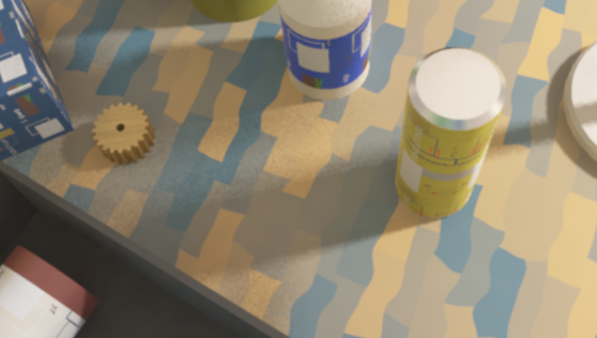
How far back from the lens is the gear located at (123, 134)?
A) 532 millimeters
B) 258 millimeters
A
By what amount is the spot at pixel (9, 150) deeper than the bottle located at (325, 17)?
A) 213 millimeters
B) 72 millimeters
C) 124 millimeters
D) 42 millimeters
B
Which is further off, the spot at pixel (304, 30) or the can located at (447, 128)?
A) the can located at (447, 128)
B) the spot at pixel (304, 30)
B
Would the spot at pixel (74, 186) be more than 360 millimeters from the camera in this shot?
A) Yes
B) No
A
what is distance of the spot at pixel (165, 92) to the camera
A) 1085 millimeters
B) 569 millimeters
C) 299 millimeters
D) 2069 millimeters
B
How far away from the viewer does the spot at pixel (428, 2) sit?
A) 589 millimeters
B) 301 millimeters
A
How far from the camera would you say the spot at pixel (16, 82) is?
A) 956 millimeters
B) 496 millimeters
B
